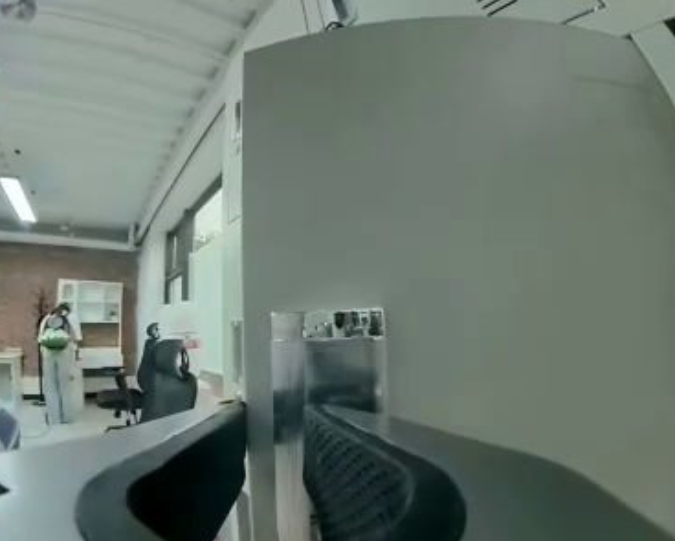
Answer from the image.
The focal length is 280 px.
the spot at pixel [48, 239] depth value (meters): 2.84
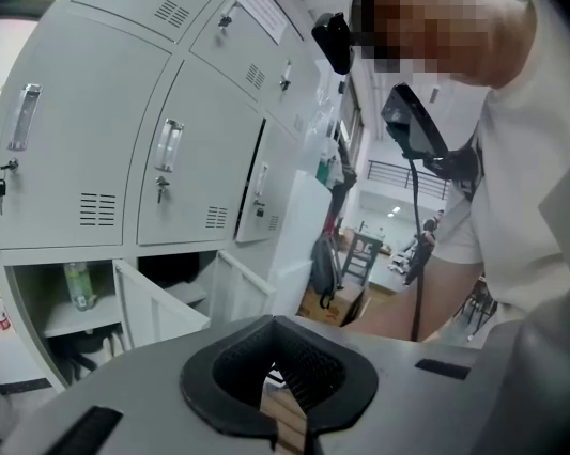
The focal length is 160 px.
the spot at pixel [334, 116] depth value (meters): 2.05
